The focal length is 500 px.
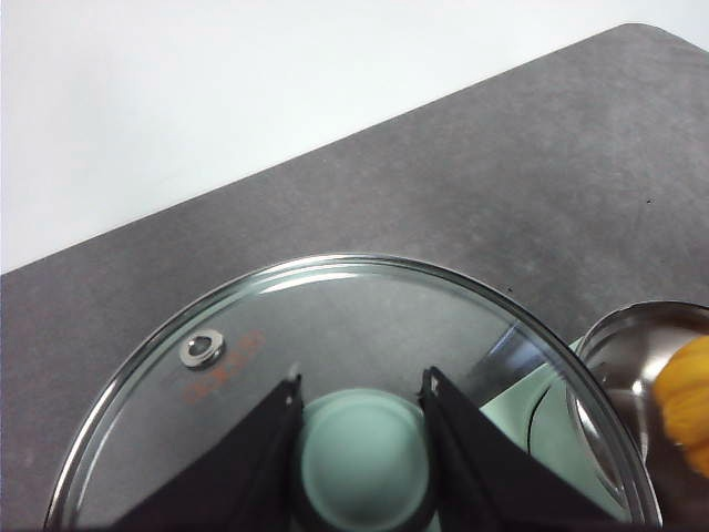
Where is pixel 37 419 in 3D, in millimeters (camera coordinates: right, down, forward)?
(-265, 124, 410)

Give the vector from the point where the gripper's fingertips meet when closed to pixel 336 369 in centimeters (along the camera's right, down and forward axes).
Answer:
(-1.0, 0.5, 4.6)

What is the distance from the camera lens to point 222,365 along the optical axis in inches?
5.91

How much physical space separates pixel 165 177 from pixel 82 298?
5.77 inches

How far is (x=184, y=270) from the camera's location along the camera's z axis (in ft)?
1.661

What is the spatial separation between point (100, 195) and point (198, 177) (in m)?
0.101

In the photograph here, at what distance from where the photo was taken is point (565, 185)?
0.595 meters

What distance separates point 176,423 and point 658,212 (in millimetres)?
587

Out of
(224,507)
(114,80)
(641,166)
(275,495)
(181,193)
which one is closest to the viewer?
(224,507)

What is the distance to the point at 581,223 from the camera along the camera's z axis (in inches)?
22.00

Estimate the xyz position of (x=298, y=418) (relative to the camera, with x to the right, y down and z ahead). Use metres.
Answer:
(-0.014, 0.033, 0.109)

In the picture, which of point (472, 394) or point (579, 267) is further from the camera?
point (579, 267)

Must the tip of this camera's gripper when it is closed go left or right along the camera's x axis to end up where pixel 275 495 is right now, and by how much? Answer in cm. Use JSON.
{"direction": "left", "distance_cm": 1.8}

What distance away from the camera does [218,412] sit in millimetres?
146

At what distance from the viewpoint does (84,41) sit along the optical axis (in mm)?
404

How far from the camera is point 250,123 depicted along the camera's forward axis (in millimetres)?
549

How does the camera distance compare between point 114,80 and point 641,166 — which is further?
point 641,166

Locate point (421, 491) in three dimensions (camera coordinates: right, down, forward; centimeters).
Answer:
(1.1, 4.1, 9.1)

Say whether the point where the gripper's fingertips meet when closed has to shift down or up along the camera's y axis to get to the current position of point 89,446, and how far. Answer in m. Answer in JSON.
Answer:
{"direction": "down", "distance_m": 0.019}

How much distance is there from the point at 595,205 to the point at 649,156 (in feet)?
0.415

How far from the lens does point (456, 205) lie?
1.877 feet

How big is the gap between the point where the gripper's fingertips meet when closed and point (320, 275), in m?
0.054

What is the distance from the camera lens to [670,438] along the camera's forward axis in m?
0.313

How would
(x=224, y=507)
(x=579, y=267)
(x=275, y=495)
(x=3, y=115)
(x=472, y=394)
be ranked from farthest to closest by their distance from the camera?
(x=579, y=267), (x=3, y=115), (x=472, y=394), (x=275, y=495), (x=224, y=507)

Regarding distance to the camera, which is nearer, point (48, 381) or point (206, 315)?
point (206, 315)

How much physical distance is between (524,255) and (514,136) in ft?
0.652

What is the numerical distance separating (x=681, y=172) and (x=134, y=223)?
0.641 meters
